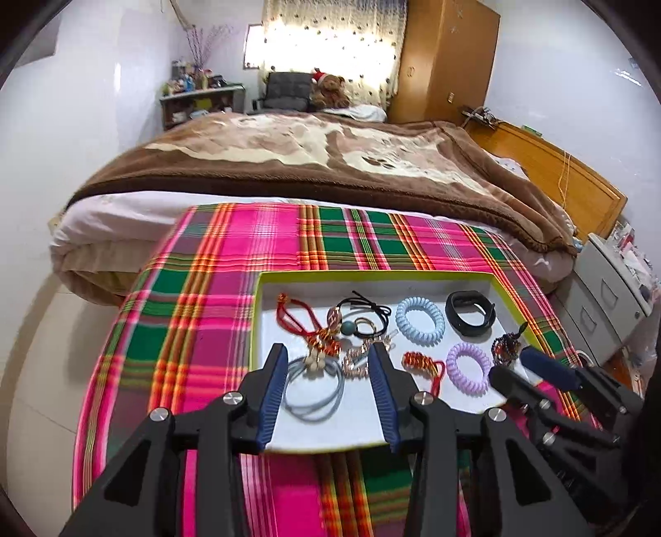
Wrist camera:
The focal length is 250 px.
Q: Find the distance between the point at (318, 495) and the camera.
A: around 12.5 centimeters
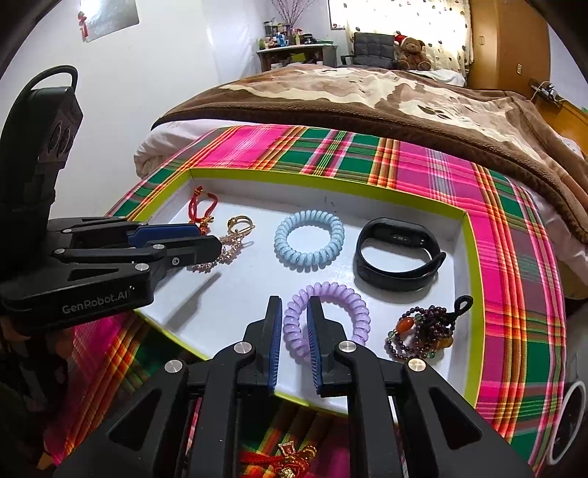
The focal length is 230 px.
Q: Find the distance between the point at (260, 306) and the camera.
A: around 14.5 centimeters
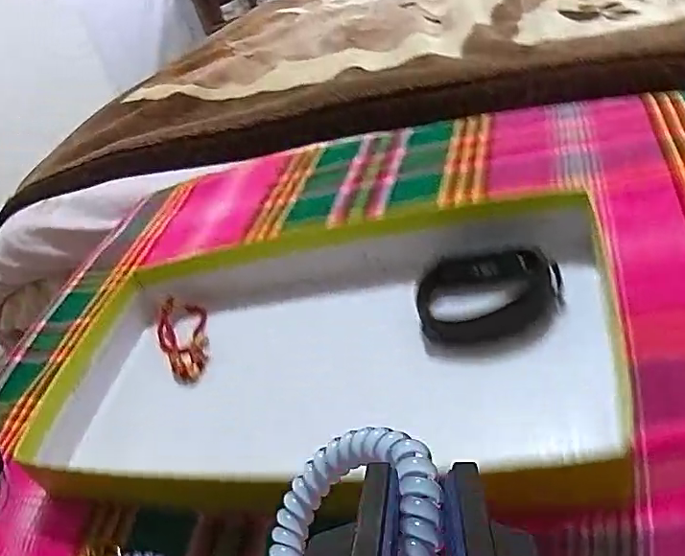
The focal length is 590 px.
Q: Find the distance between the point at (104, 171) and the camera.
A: around 76.4 centimeters
